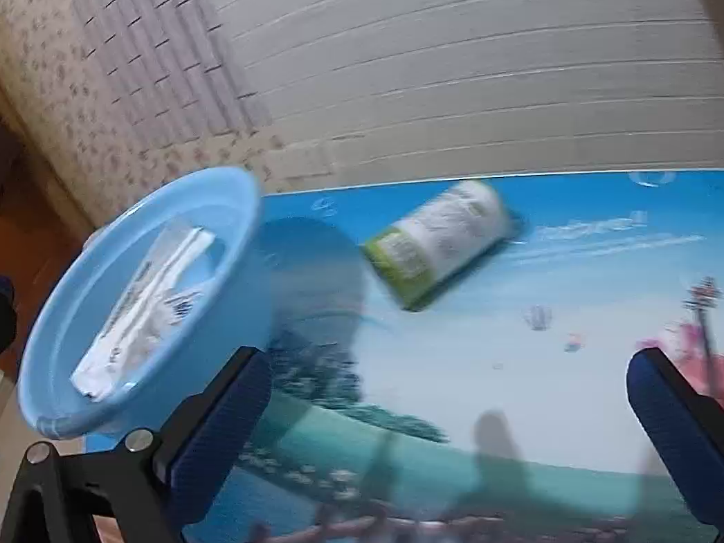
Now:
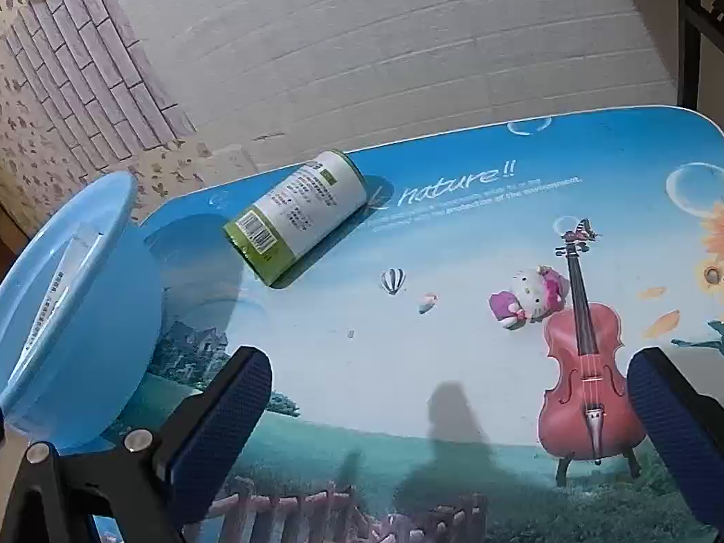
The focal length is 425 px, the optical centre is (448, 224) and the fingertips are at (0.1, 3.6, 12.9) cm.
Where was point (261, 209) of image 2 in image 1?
[411, 233]
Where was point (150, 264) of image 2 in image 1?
[259, 267]
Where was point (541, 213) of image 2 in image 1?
[669, 267]
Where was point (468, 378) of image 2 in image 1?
[614, 415]
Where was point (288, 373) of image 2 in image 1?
[430, 399]
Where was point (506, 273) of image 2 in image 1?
[648, 323]
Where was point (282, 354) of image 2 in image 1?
[421, 379]
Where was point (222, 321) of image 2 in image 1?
[345, 338]
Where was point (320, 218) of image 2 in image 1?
[465, 248]
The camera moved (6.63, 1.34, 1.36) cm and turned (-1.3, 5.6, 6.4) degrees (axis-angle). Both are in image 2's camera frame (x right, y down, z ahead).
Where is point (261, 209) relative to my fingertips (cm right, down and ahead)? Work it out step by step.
Match in image 1: (411, 233)
Lens distortion: too large to triangulate
Depth: about 24.9 cm
Right of the camera: about -11.8 cm
Down from the camera: about -1.0 cm
From the fingertips = (right, down, depth) - fingertips = (-11.8, -1.0, 24.9) - (0.1, 3.6, 12.9) = (-11.9, -4.6, 12.0) cm
Between the fingers? no
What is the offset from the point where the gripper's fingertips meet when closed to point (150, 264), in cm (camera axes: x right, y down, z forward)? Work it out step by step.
Match in image 1: (259, 267)
Lens distortion: too large to triangulate
Depth: about 26.6 cm
Right of the camera: about -22.9 cm
Down from the camera: about 3.0 cm
From the fingertips = (right, down, depth) - fingertips = (-22.9, 3.0, 26.6) - (0.1, 3.6, 12.9) = (-23.0, -0.6, 13.7) cm
Between the fingers? no
